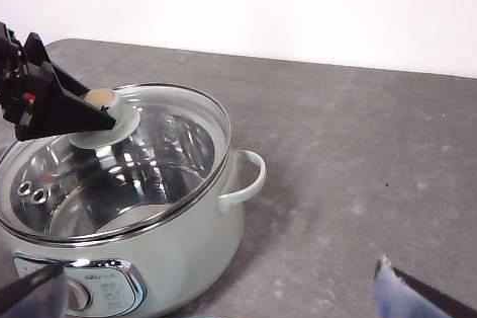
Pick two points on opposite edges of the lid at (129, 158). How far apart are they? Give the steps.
Real size ~ 23.1 cm
Edge pixels: (5, 225), (223, 108)
Size in the image = sqrt((223 - 5)**2 + (225 - 108)**2) = 247 px
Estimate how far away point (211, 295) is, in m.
0.474
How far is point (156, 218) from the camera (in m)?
0.372
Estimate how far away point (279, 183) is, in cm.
58.9
